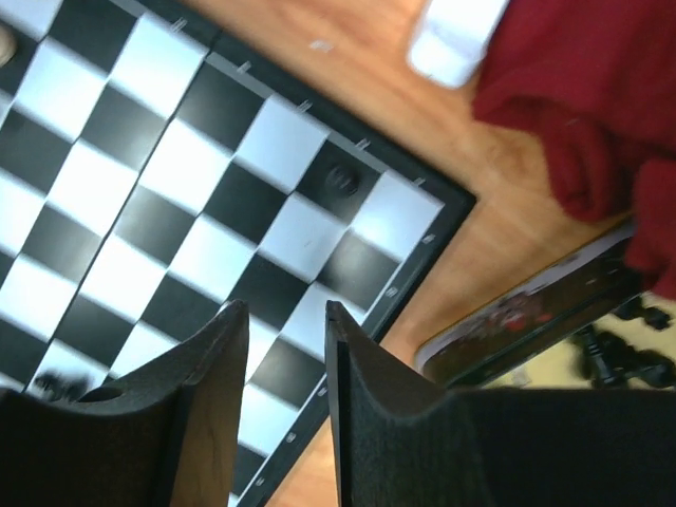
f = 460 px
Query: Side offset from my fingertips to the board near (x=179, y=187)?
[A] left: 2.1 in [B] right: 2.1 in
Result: A
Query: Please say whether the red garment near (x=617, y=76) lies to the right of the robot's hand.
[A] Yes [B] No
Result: A
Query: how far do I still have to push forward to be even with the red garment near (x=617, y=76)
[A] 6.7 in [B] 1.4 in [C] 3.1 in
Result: C
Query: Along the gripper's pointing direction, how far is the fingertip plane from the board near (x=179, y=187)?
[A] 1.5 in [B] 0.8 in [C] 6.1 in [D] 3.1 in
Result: D
